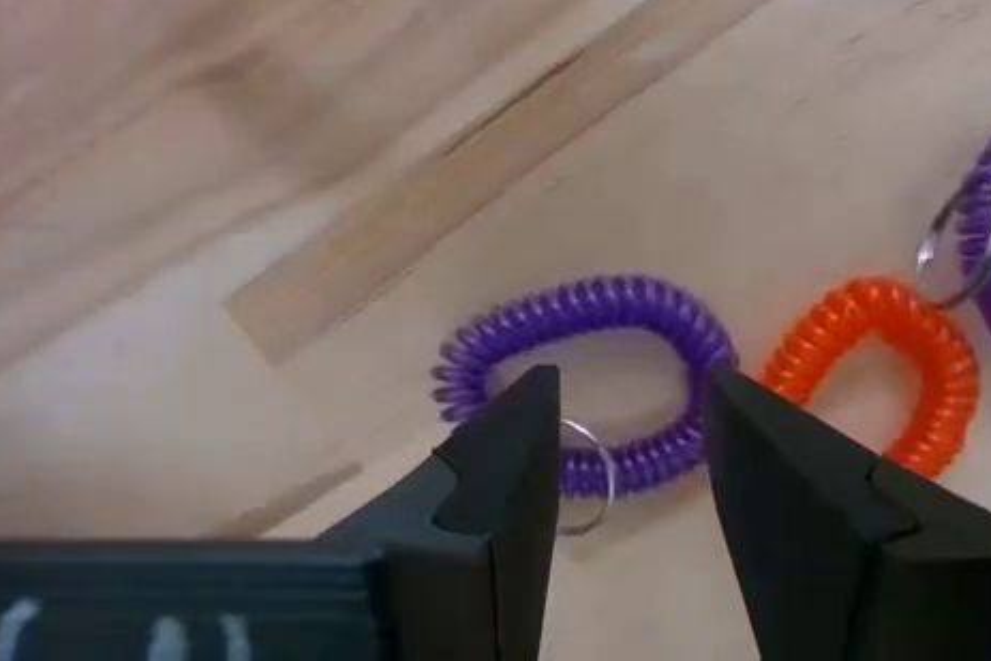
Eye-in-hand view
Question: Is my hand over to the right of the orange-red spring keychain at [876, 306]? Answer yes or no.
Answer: No

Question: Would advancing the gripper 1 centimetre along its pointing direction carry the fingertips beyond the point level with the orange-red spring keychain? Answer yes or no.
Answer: No

